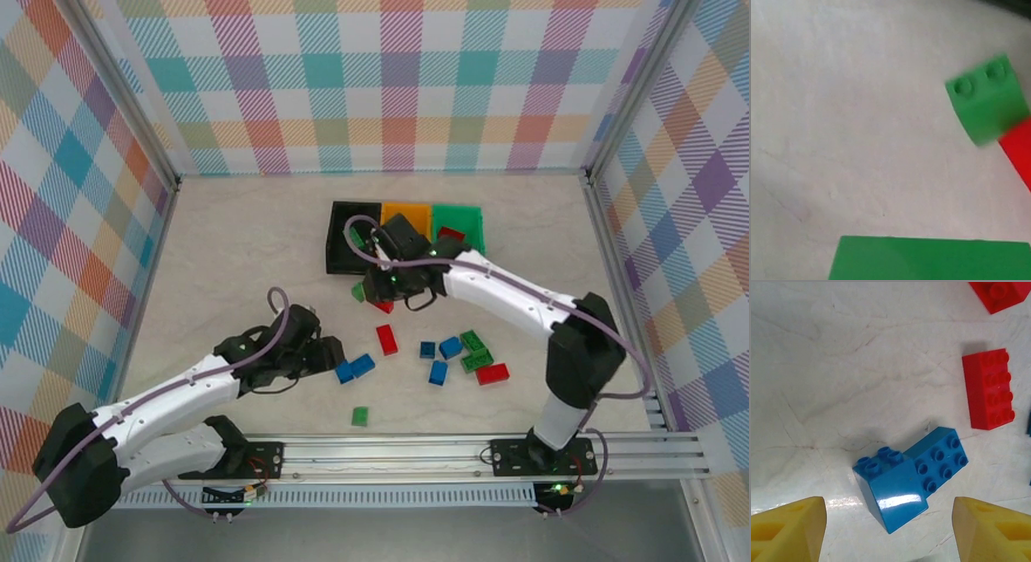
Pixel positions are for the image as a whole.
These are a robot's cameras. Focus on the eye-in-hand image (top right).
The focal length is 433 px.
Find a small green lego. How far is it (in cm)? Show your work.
Location: (986, 100)
Opposite edges: (957, 117), (1019, 86)
Size in pixels = sqrt((1019 - 957)^2 + (117 - 86)^2) = 69 px
Physical size ≈ 3.1 cm
Depth = focal length * physical size / size in pixels = 433 * 3.1 / 69 = 19.5 cm
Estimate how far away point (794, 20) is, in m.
0.265
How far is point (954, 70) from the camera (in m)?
0.233
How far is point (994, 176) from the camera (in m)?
0.227
